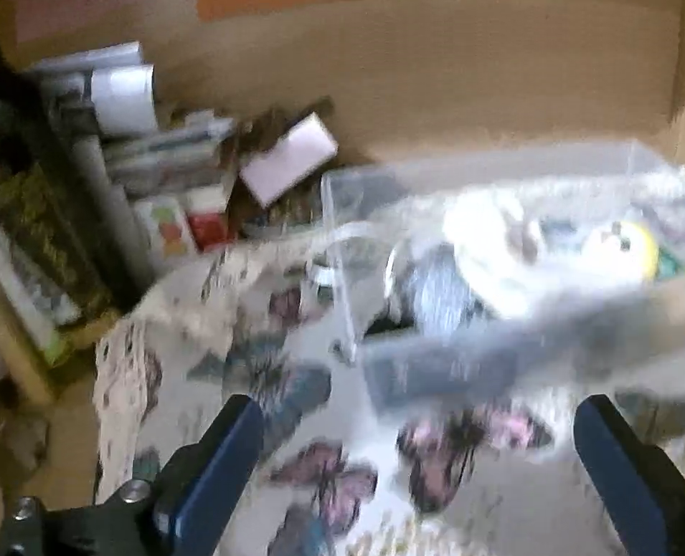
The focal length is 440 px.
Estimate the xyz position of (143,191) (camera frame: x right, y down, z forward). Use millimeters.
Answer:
(-132, -55, 265)

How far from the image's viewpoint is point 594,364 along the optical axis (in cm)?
20.6

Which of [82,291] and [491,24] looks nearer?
[82,291]

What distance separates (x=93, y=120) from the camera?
233mm

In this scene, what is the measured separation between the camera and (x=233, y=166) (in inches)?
12.16

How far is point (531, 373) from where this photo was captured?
7.95 inches

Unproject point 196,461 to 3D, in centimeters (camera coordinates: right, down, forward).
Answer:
(-3.3, 3.9, 8.6)

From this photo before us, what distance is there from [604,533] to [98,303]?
0.29m

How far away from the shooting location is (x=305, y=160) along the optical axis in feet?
1.06

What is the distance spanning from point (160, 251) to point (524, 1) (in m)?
0.38

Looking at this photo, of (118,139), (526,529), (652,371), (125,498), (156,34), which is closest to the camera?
(125,498)

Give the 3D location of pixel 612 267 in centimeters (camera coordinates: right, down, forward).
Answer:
(13.2, -0.6, 18.8)

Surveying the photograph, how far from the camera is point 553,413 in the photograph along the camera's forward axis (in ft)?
0.67

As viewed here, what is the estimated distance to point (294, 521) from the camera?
17.9 centimetres

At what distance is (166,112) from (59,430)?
24.8 centimetres

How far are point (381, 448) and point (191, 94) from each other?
0.32 meters

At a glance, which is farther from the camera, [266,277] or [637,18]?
[637,18]

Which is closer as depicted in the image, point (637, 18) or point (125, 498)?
point (125, 498)

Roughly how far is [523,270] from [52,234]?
23.4 cm

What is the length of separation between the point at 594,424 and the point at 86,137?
0.938ft

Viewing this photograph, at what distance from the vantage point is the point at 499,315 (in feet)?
0.62

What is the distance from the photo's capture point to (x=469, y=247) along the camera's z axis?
16.7 centimetres

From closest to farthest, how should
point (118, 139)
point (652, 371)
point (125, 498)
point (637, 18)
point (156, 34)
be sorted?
point (125, 498) < point (652, 371) < point (118, 139) < point (156, 34) < point (637, 18)
